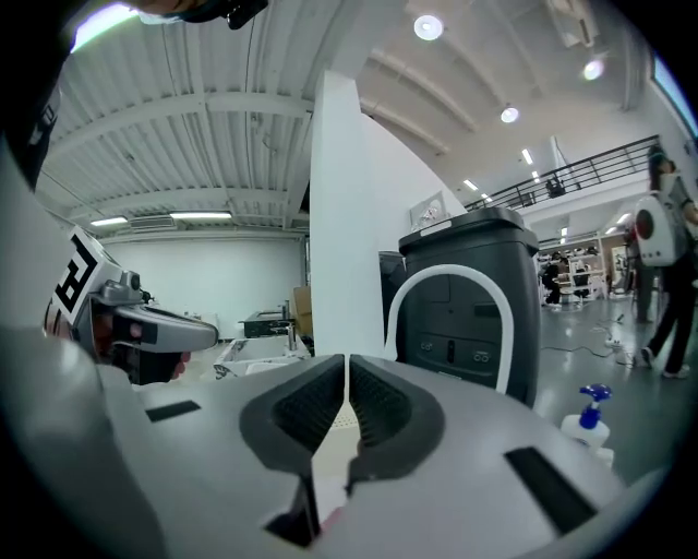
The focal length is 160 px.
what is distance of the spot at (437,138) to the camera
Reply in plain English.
From where the picture was taken, the spot at (437,138) is about 401.6 cm away.
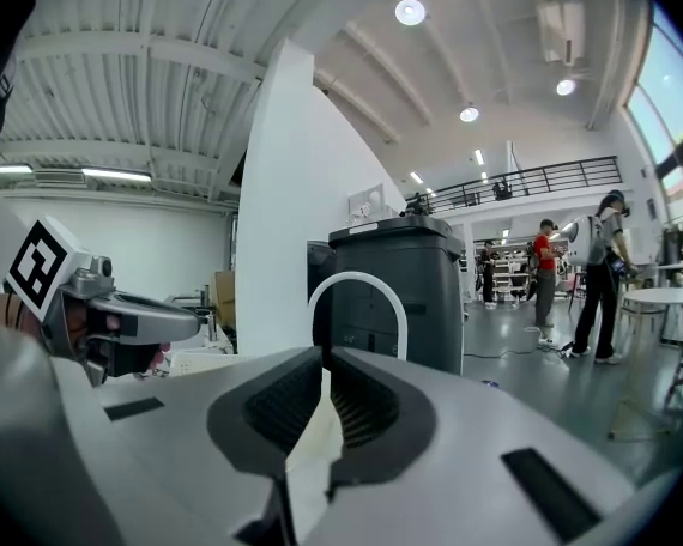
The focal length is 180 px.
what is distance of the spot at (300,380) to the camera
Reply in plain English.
From where the picture was taken, the spot at (300,380) is about 8.4 cm away.
